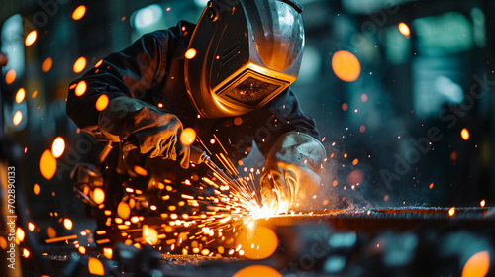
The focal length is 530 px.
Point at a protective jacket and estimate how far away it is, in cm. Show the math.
Position in the image: (170, 96)
Edges: (89, 70), (317, 134)
Apparent span = √((317 − 89)² + (134 − 70)²) = 237 px
Real span ≈ 69.7 cm
Depth = focal length × real span ÷ apparent span = 530 × 69.7 ÷ 237 = 155.9 cm
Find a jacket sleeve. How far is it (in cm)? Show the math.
Position in the image: (118, 79)
Edges: (70, 117), (168, 40)
Apparent span = √((168 − 70)² + (117 − 40)²) = 125 px
Real span ≈ 33.4 cm
Depth = focal length × real span ÷ apparent span = 530 × 33.4 ÷ 125 = 141.6 cm
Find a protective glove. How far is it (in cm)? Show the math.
Position in the image: (144, 129)
Edges: (103, 110), (189, 151)
Apparent span = √((189 − 103)² + (151 − 110)²) = 95 px
Real span ≈ 22.7 cm
Depth = focal length × real span ÷ apparent span = 530 × 22.7 ÷ 95 = 126.6 cm
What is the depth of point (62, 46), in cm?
206.5
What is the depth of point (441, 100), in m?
2.085
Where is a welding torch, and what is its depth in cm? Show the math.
Position in the image: (208, 161)
Edges: (190, 149), (236, 183)
Apparent span = √((236 − 190)² + (183 − 149)²) = 57 px
Real span ≈ 14.5 cm
Depth = focal length × real span ÷ apparent span = 530 × 14.5 ÷ 57 = 134.8 cm
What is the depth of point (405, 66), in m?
2.141
